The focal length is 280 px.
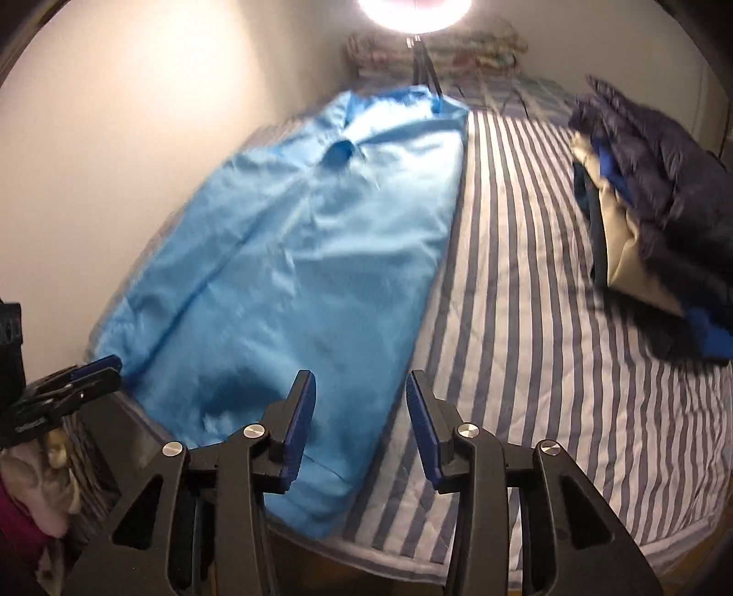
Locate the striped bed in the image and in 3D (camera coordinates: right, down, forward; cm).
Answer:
(526, 274), at (16.1, -2.6, 23.6)

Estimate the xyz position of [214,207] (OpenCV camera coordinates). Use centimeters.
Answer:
(-24.5, -16.0, 41.7)

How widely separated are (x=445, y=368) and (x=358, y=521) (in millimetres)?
132

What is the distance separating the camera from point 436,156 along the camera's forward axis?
34.2cm

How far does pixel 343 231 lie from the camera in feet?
0.961

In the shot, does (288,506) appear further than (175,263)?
No

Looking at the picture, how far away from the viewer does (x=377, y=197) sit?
31.2cm

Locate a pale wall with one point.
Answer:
(114, 137)

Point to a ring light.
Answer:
(414,9)

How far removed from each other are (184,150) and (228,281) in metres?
0.405

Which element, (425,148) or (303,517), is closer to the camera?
(303,517)

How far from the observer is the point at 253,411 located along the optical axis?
193 millimetres

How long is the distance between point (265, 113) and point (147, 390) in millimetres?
767

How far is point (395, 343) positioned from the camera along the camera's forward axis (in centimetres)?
20.6

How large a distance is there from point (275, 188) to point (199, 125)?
0.331 meters

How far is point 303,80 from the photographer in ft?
2.491

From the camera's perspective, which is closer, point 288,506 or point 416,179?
point 288,506

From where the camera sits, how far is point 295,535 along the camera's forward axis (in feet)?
0.475

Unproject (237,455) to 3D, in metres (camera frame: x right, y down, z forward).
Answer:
(-0.033, 0.042, 0.064)

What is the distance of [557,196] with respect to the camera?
29.5cm

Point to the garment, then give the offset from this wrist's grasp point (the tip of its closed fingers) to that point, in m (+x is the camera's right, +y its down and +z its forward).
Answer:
(311, 256), offset (-0.049, -0.083, 0.157)
